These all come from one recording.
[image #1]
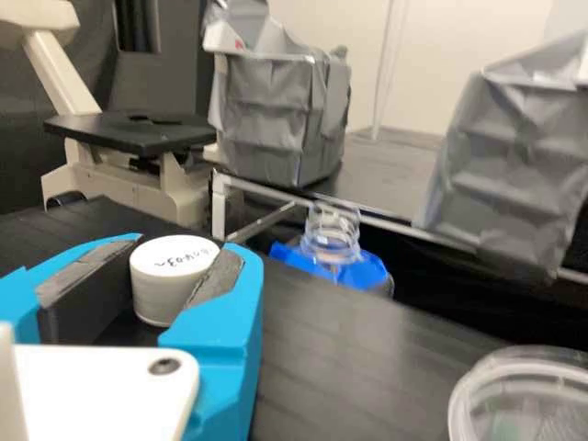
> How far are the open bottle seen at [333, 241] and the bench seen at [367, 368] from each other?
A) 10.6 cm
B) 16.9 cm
A
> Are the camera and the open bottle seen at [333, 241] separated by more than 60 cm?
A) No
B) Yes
A
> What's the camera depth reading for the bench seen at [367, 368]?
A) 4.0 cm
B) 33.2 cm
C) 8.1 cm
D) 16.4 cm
D
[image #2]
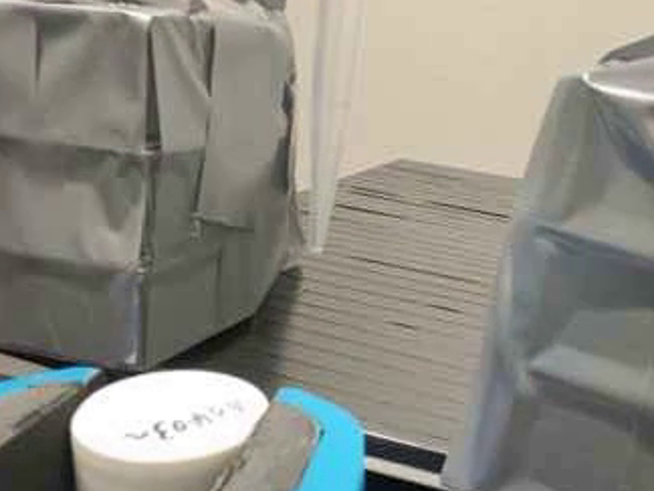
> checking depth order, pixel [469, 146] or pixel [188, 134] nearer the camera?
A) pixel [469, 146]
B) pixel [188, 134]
B
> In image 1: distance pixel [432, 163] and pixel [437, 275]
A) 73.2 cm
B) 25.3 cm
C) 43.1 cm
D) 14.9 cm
D
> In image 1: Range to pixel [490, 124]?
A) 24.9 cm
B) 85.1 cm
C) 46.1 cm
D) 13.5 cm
A
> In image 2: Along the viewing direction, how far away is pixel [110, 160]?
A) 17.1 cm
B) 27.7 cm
B
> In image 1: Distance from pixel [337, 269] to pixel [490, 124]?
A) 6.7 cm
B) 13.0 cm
B
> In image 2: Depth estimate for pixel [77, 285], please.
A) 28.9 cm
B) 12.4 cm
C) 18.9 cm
A
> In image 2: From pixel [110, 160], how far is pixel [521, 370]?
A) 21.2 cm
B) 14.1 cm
B
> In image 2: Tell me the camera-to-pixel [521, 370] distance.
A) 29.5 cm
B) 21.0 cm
B
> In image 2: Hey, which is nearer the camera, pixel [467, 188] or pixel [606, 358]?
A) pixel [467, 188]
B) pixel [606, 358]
B
